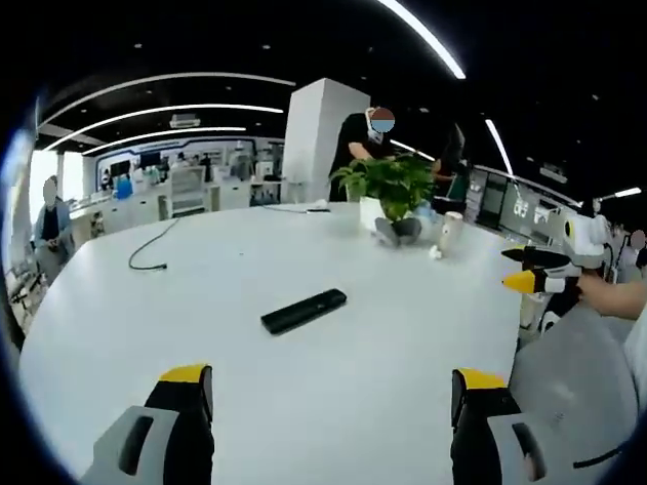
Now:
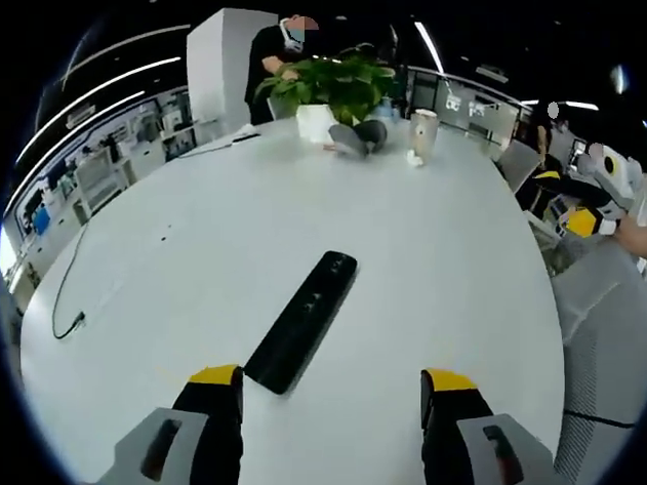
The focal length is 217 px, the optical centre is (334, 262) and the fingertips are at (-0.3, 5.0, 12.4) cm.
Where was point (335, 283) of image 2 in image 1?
[329, 303]
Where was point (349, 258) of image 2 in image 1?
[344, 297]
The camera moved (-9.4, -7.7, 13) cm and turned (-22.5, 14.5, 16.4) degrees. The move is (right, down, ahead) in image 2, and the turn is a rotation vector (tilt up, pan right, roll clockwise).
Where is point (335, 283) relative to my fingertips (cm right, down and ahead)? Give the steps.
In image 1: (329, 303)
Lens distortion: small
With the camera's turn undone = (329, 303) rotated by (22.5, -14.5, -16.4) degrees = (272, 225)
Disparity in x = 272 - 335 = -63 px
Pixels from centre = 272 - 334 = -62 px
Depth = (focal length · move right - pixels from centre · move ahead) / disparity = (217 · (-9.4) - (-62) · 13) / (-63) = (-2039.8 - (-806)) / (-63) = -1233.8 / (-63) = 19.6 cm
Right of the camera = (x - centre x) · depth / focal length = (335 - 334) · 19.6 / 217 = 0.1 cm
Down from the camera = (y - centre y) · depth / focal length = (283 - 262) · 19.6 / 217 = 1.9 cm
From the fingertips = (right, down, depth) - fingertips = (0.1, 1.9, 19.6) - (-0.3, 5.0, 12.4) = (0.4, -3.1, 7.2) cm
Would closing now pinch that exact spot? no
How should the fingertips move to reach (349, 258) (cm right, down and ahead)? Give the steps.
In image 1: (344, 297)
Lens distortion: small
With the camera's turn undone = (344, 297) rotated by (22.5, -14.5, -16.4) degrees = (285, 215)
Disparity in x = 285 - 349 = -64 px
Pixels from centre = 285 - 334 = -49 px
Depth = (focal length · move right - pixels from centre · move ahead) / disparity = (217 · (-9.4) - (-49) · 13) / (-64) = (-2039.8 - (-637)) / (-64) = -1402.8 / (-64) = 21.9 cm
Right of the camera = (x - centre x) · depth / focal length = (349 - 334) · 21.9 / 217 = 1.5 cm
Down from the camera = (y - centre y) · depth / focal length = (258 - 262) · 21.9 / 217 = -0.4 cm
From the fingertips = (right, down, depth) - fingertips = (1.5, -0.4, 21.9) - (-0.3, 5.0, 12.4) = (1.8, -5.4, 9.5) cm
Would closing now pinch that exact spot? no
